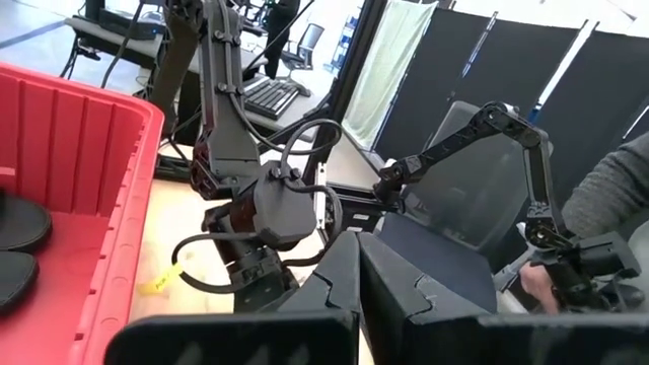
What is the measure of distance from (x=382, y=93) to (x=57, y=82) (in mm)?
3787

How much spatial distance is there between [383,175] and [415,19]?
3.294 m

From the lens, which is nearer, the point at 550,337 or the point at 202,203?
the point at 550,337

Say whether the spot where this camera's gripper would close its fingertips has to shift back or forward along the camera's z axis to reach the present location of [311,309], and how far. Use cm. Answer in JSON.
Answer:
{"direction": "back", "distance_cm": 5.1}

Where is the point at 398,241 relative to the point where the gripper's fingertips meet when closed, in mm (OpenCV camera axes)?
(291, 219, 1284)

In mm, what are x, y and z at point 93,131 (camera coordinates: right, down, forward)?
(-314, -73, 437)

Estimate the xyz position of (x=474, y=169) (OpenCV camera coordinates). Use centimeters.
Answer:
(68.7, -7.5, 152.9)

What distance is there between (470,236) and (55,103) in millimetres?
1600

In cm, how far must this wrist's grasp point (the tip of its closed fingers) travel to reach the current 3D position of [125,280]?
18.9

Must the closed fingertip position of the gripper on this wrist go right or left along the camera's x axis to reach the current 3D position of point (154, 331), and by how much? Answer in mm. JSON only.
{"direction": "left", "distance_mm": 29}

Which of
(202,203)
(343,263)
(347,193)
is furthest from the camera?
(347,193)

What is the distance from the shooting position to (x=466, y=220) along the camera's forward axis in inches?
61.89

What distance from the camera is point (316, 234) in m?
0.699

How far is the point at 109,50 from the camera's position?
3.089ft

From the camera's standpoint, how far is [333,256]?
0.280ft

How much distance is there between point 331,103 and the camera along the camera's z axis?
69.9 centimetres

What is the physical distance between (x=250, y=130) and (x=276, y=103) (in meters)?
0.753

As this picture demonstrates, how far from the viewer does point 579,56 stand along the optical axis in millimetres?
2000

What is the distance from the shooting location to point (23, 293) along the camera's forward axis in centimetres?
35.1

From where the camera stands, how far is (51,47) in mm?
3123

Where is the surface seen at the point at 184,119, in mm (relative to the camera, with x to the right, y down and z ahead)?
(-438, -204, 1002)

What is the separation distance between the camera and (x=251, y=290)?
32.0 centimetres

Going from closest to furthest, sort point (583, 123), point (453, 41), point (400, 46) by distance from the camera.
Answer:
point (583, 123)
point (453, 41)
point (400, 46)

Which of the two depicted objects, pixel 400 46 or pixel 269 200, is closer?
pixel 269 200

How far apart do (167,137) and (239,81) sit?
1.135 feet

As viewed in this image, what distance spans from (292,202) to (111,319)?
17.1cm

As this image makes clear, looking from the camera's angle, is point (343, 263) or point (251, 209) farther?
point (251, 209)
